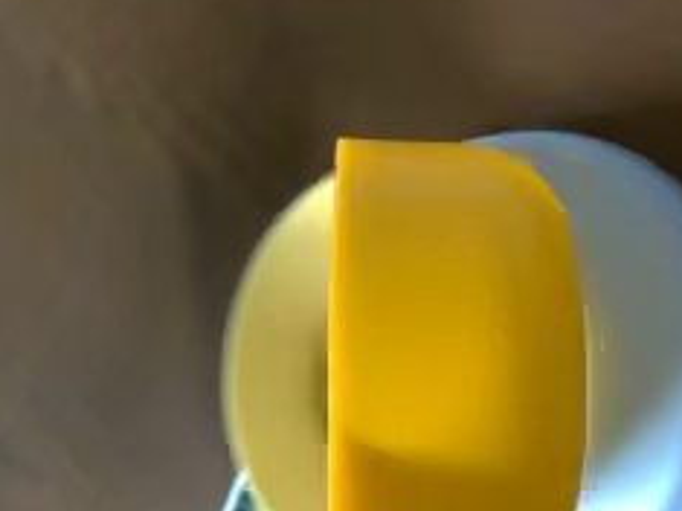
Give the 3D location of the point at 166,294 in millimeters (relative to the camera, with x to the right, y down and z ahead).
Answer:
(-83, 19, 446)

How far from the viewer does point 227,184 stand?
43.0 cm

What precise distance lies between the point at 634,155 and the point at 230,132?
19.2 centimetres

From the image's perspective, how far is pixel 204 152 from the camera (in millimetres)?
443

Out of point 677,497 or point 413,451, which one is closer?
point 413,451

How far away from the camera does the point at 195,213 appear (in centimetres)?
44.0

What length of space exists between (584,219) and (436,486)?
0.178 meters

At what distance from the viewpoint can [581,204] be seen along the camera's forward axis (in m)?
0.277

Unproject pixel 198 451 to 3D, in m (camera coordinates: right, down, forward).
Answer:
(-0.064, 0.088, 0.418)

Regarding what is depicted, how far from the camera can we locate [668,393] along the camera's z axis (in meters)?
0.254

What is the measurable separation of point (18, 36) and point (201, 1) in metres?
0.160

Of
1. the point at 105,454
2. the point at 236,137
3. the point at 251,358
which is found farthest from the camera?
the point at 105,454

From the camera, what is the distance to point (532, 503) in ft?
0.379

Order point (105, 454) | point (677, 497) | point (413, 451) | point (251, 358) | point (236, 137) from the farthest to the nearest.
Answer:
point (105, 454) > point (236, 137) > point (251, 358) > point (677, 497) > point (413, 451)

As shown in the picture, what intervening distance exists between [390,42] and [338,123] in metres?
0.039

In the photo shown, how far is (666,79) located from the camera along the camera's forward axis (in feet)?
1.011

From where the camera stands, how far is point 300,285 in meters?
0.301

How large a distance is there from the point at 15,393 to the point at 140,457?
114 mm

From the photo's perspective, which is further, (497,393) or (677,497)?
(677,497)

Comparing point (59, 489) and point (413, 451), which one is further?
point (59, 489)

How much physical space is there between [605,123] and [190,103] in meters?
0.211

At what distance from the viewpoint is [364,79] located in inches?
15.23

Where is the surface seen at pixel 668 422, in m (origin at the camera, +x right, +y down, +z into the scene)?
(0.088, 0.045, 0.253)
